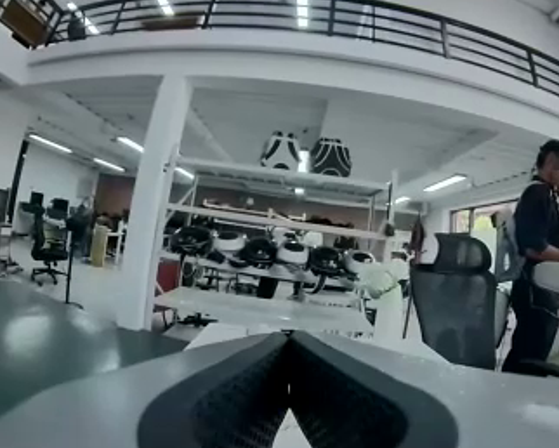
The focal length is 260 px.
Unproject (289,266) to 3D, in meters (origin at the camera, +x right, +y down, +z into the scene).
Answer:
(0.075, 0.344, 2.096)

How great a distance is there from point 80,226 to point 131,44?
83.05 inches

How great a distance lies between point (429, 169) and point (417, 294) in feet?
11.985

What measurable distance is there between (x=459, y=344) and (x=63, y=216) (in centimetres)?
738.6

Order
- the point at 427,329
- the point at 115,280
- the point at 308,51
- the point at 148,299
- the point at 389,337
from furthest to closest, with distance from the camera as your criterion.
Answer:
the point at 115,280
the point at 148,299
the point at 308,51
the point at 427,329
the point at 389,337

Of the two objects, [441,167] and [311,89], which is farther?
[441,167]

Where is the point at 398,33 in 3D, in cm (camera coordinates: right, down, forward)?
(125.0, -198.0, 217.9)

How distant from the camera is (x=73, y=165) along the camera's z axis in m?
5.900

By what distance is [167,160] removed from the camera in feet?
7.104

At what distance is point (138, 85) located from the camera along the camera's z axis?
236.9 centimetres

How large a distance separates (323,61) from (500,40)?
2.292 m

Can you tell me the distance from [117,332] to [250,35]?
2.824 metres

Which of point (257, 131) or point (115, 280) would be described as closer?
point (257, 131)

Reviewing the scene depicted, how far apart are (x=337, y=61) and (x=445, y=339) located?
219.3 centimetres

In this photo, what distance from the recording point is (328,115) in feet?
9.016

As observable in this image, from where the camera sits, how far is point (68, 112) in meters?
3.618

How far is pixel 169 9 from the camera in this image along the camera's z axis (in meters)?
2.466

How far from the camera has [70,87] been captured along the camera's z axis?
2.445 metres

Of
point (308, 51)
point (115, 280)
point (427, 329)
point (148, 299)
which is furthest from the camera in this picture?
point (115, 280)

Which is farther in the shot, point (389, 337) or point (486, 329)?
point (486, 329)

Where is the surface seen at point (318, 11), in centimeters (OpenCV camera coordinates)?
(41.8, -231.5, 230.4)

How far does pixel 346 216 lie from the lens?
7.051 m

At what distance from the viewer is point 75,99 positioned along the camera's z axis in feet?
10.770
